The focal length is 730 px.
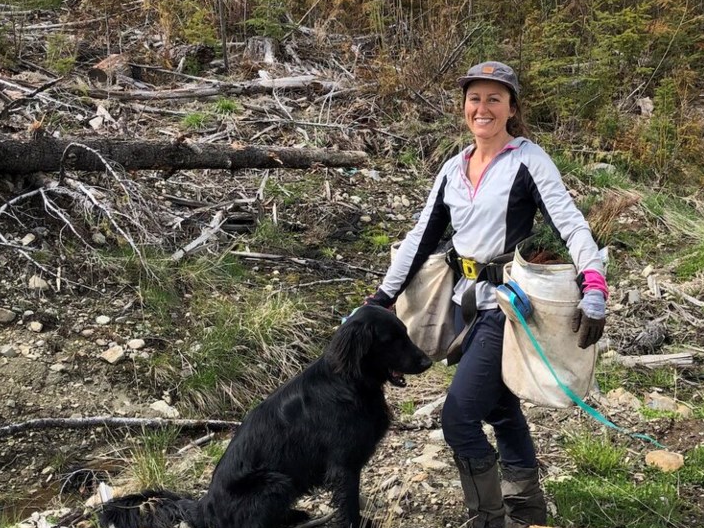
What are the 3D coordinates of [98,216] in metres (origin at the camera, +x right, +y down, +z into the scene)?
(-2.14, -0.40, 6.35)

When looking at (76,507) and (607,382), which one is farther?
(607,382)

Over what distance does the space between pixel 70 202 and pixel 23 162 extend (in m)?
0.53

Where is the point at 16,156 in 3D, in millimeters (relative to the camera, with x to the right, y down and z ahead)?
(-2643, -849, 5969)

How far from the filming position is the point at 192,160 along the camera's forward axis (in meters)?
6.81

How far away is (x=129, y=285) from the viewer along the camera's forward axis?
601cm

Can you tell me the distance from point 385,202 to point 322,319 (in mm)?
2443

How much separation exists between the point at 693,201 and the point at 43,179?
7107 mm

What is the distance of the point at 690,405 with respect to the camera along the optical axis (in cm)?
459

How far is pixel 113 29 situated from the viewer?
34.8ft

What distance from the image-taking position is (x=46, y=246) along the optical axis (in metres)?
6.01

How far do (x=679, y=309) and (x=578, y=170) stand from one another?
10.5 feet

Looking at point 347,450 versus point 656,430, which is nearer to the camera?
point 347,450

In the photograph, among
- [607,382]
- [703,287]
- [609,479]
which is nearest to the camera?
[609,479]

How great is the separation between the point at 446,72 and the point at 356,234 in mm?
3593

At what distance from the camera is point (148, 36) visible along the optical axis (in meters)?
10.7

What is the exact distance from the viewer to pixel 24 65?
920 cm

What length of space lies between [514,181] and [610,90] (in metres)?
7.56

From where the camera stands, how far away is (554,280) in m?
2.71

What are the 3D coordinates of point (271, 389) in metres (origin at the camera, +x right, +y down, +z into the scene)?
(-0.59, 0.92, 5.43)

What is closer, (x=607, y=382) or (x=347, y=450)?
(x=347, y=450)

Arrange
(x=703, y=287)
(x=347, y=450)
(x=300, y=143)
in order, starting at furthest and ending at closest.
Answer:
(x=300, y=143)
(x=703, y=287)
(x=347, y=450)

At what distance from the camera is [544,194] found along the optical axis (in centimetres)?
283
